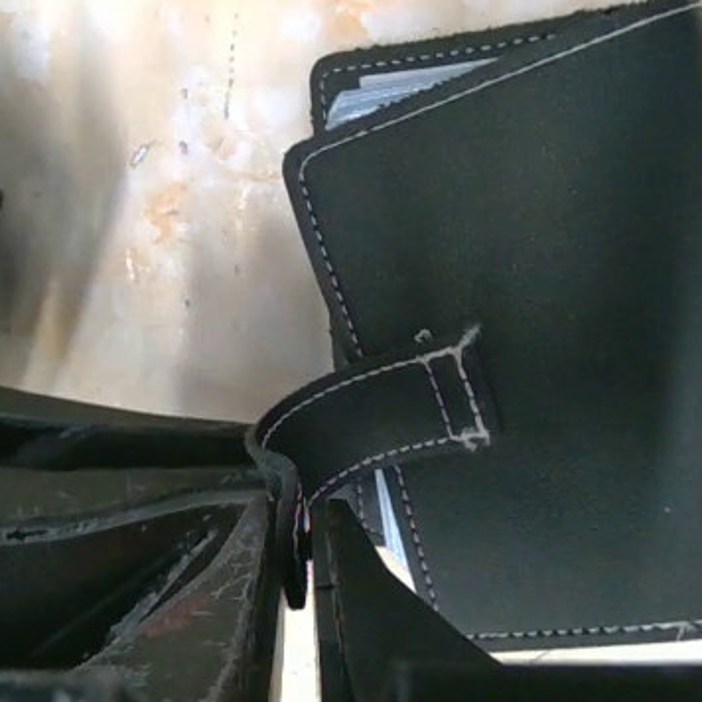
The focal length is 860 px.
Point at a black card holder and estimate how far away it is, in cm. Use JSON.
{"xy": [517, 208], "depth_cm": 14.6}
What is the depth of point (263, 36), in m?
0.182
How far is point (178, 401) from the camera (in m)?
0.213
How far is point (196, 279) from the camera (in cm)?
20.3
